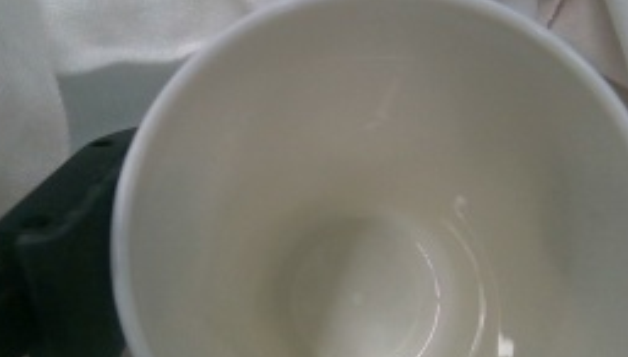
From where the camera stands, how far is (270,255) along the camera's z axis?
4.84 inches

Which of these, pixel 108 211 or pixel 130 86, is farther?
pixel 130 86

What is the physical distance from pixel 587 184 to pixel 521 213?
1.6 cm

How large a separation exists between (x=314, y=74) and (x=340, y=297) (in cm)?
5.7

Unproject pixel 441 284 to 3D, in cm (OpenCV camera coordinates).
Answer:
(3.0, 2.5, 12.3)

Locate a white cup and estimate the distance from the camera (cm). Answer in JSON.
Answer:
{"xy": [384, 257], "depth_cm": 12.9}

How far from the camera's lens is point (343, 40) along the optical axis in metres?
0.09

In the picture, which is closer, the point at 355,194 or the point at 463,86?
the point at 463,86

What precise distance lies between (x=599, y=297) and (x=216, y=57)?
7.1cm

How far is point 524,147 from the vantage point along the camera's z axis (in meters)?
0.09

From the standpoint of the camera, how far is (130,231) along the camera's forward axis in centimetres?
7.8

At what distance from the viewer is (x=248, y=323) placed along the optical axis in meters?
0.11

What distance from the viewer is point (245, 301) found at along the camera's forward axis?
0.11 metres

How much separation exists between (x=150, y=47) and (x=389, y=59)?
0.08 meters

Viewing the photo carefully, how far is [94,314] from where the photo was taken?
78mm

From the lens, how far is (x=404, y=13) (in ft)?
0.28

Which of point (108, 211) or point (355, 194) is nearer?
point (108, 211)

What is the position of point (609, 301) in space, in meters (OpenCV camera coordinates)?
(0.046, 0.019, 0.079)
